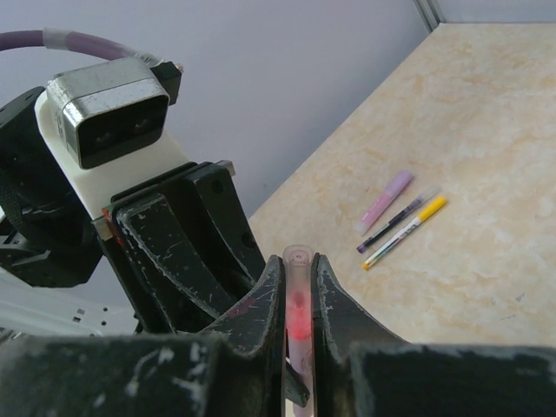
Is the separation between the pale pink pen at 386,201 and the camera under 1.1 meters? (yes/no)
Yes
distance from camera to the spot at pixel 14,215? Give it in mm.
Approx. 243 millimeters
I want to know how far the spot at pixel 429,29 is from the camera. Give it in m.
Approx. 0.802 meters
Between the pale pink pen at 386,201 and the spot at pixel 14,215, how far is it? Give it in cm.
Approx. 43.5 centimeters
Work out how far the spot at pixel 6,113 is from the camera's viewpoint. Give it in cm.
Approx. 23.1 centimeters
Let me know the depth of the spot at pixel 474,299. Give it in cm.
Approx. 38.1 centimeters
